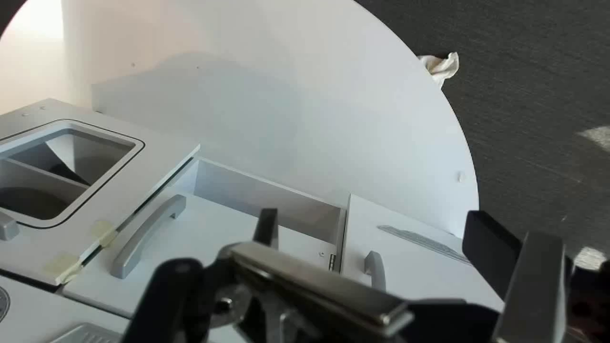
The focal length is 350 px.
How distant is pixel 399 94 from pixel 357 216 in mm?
194

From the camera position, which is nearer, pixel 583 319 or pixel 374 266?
pixel 583 319

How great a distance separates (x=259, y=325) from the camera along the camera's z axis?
0.337ft

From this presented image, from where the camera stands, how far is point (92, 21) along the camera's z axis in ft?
1.828

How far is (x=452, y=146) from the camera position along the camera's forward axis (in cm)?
55.3

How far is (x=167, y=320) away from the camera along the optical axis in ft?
0.293

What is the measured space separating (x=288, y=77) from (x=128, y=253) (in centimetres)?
34.2

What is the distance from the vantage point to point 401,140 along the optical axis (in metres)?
0.562

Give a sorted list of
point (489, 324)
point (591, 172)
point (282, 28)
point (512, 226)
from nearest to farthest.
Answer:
point (489, 324), point (282, 28), point (591, 172), point (512, 226)

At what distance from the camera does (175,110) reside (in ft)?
1.982

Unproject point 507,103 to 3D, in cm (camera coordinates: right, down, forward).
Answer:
(71.2, -25.0, 124.1)

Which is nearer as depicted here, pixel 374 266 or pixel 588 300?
pixel 588 300

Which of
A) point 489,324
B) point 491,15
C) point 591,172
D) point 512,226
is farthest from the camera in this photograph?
point 512,226

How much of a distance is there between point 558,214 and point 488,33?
80.3cm

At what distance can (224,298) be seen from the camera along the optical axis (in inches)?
4.45

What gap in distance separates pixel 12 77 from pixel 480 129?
4.441 ft

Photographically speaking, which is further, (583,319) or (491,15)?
(491,15)

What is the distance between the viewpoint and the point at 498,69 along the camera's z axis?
3.913 feet

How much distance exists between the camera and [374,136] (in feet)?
1.860

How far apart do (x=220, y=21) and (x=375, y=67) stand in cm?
24.1

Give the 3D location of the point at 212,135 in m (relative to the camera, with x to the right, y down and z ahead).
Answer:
(-0.165, -0.067, 0.614)

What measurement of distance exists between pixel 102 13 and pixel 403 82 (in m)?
0.479

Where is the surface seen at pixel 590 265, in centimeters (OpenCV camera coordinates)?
(122.0, 39.7, 150.7)
